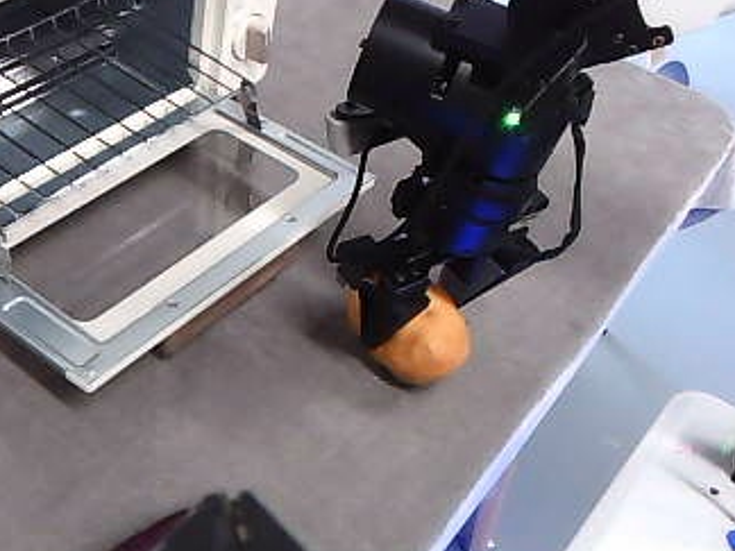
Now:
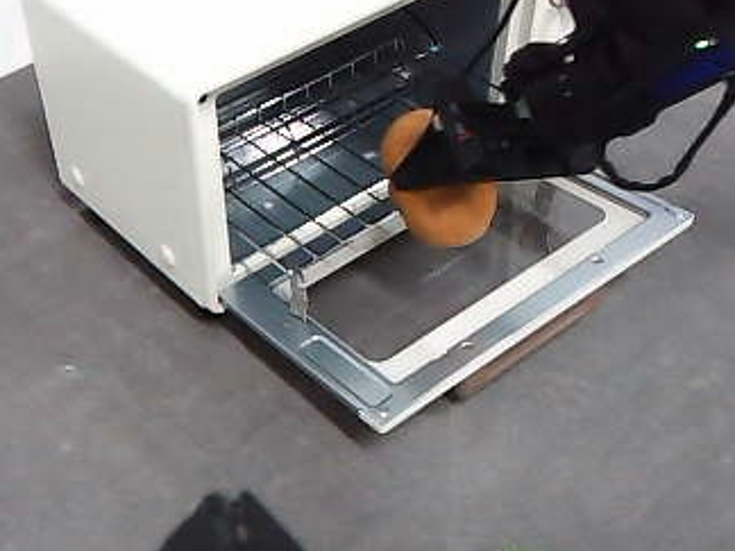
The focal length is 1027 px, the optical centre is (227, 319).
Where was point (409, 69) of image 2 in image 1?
[113, 27]
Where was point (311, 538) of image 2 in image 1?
[19, 502]
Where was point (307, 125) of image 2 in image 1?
[8, 80]
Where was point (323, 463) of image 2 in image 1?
[30, 426]
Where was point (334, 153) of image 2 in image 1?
[38, 110]
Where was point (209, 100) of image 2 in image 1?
out of view
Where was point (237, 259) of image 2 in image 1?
out of view
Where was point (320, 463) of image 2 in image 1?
[28, 426]
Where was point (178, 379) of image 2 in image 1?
out of view
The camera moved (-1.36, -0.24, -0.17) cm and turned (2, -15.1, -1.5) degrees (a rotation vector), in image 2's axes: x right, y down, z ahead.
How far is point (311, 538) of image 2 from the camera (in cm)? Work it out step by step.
Same point in image 1: (19, 502)
Lens distortion: small
Corrected for the turn = (19, 502) rotated by (-2, 15.1, 1.5) degrees = (287, 534)
Shift in x = 287 − 311 = -24 px
Pixels from centre = 287 − 227 = 60 px
Depth = (focal length × move right − pixels from centre × move ahead) ÷ shift = (1027 × (-1.36) − 60 × (-0.17)) ÷ (-24) = (-1396.72 − (-10.2)) ÷ (-24) = -1386.52 ÷ (-24) = 57.8 cm
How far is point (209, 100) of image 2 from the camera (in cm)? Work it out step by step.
Same point in image 1: out of view, so can't triangulate
Depth ≈ 58.1 cm
